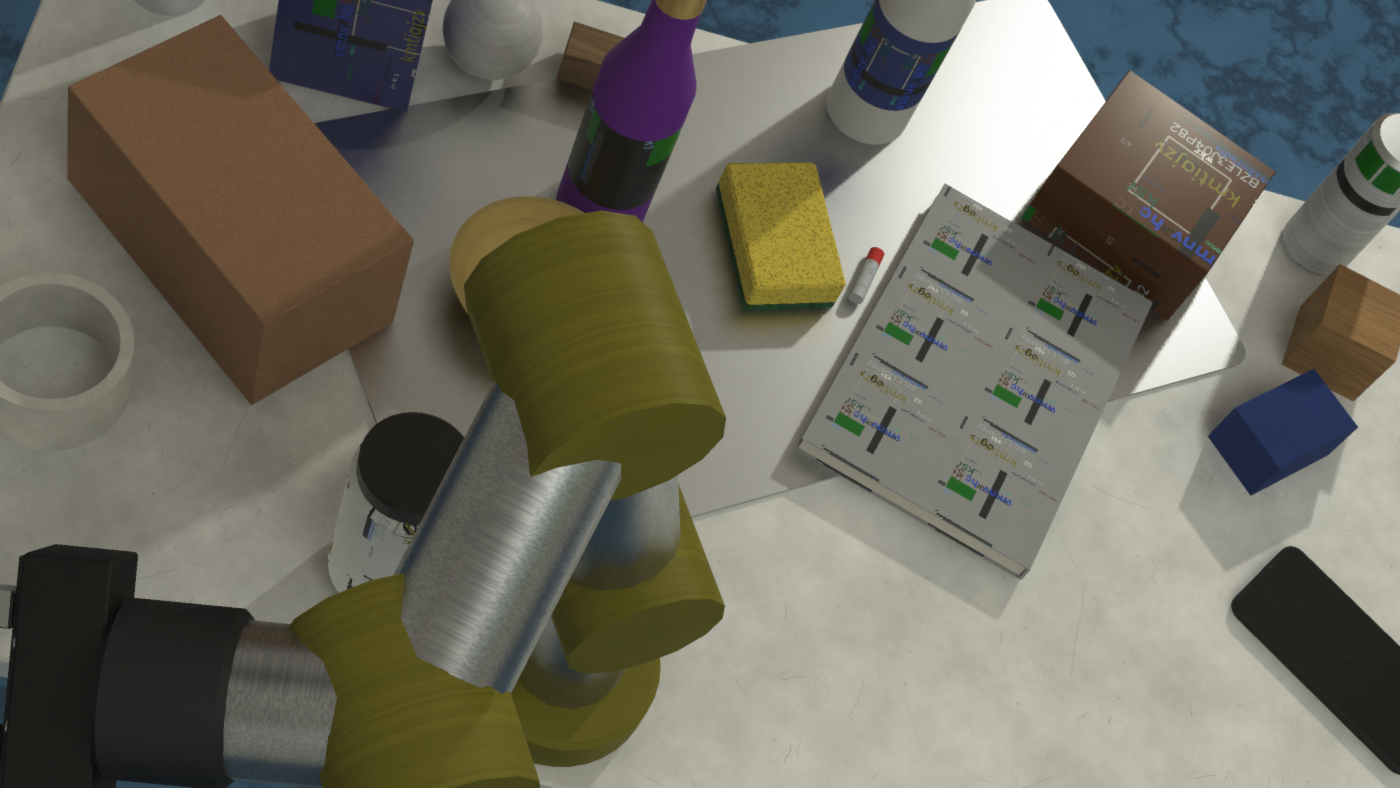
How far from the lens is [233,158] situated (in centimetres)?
125.2

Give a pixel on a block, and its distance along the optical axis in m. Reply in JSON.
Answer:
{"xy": [1282, 431], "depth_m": 1.425}

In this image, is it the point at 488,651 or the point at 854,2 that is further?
the point at 854,2

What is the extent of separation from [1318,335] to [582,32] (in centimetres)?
54.2

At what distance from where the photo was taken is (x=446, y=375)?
132.8 cm

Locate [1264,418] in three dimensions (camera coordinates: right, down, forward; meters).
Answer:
(0.375, 0.016, 1.426)

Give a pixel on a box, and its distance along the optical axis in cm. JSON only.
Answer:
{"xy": [1149, 194], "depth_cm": 146.1}

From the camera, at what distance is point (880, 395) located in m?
1.384

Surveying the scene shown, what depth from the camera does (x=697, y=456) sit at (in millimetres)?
903

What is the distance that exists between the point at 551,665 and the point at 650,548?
16.8cm

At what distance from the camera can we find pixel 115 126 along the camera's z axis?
1.242 meters

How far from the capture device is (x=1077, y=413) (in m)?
1.417

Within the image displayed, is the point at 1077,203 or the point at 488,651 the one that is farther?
the point at 1077,203

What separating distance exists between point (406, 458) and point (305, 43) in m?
0.357

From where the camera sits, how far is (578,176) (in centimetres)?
136.4

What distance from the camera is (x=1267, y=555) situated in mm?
1423

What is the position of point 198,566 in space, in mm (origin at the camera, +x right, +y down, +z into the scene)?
(-287, 99, 1229)

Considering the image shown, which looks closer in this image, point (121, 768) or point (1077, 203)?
point (121, 768)

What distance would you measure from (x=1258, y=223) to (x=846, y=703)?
52.3 cm
